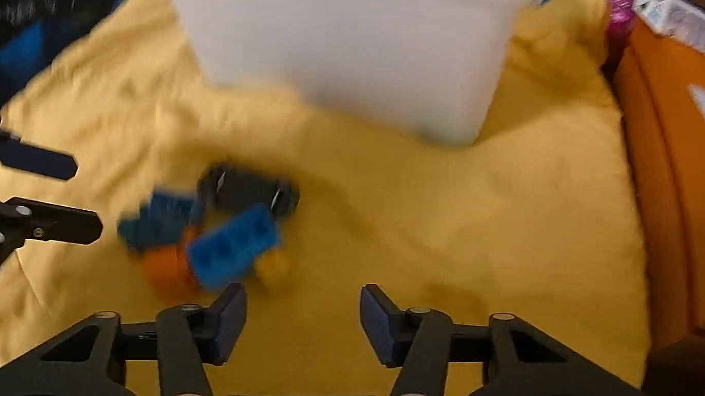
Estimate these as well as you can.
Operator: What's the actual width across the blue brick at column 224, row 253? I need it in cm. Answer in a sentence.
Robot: The blue brick at column 224, row 253 is roughly 2.9 cm across.
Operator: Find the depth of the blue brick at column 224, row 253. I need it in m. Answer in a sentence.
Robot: The blue brick at column 224, row 253 sits 0.206 m from the camera.
